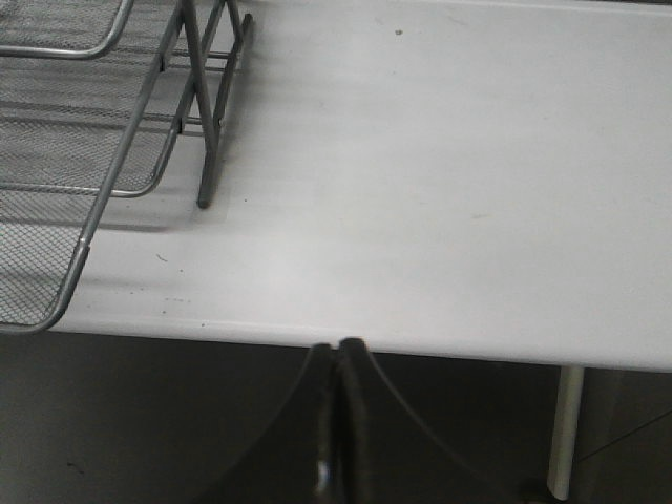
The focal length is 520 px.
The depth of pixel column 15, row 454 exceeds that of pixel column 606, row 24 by 36.3cm.
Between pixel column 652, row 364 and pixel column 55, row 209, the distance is 49.9cm.
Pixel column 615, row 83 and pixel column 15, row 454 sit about 115.6cm from each other.
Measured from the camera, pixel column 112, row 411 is 101.6cm away.
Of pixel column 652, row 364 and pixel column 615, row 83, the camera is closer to pixel column 652, row 364.
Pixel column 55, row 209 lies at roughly 45.3cm from the camera.
